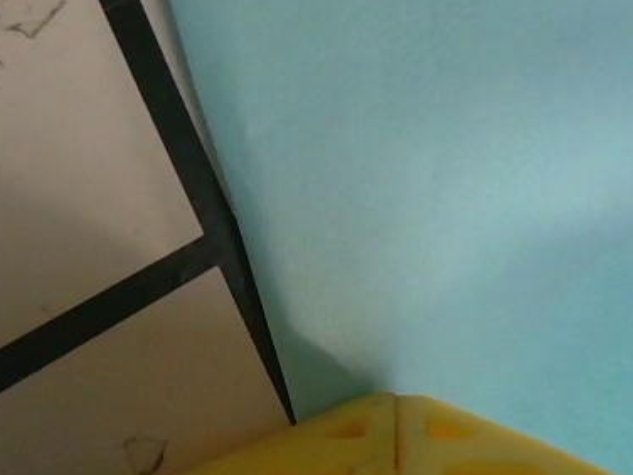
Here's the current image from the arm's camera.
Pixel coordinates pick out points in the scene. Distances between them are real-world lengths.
The direct distance between pixel (384, 240) and pixel (465, 447) works out to 2.9 cm.
Out of pixel (135, 115) and pixel (384, 240), the one further from the camera is pixel (384, 240).
The vector from pixel (470, 341) to pixel (135, 115) has a length of 6.0 cm.
Ranking pixel (470, 341) and pixel (465, 447) by depth, the farther comes out as pixel (470, 341).
From the viewpoint of this photo, pixel (581, 378) is 11.9 cm away.
The distance from the camera to pixel (574, 293) is 11.4 cm.
